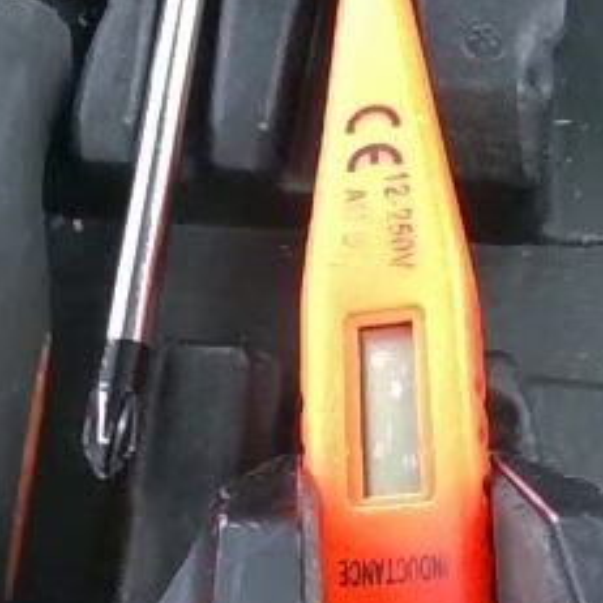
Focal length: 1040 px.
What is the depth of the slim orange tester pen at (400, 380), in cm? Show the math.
Real span: about 1.7 cm
Edges: (305, 385), (485, 376)
Apparent span = sqrt((485 - 305)^2 + (385 - 376)^2) = 180 px
Depth = focal length * real span / apparent span = 1040 * 1.7 / 180 = 9.8 cm
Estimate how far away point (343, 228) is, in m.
0.10
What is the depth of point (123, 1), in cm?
12.3
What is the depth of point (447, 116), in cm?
11.5
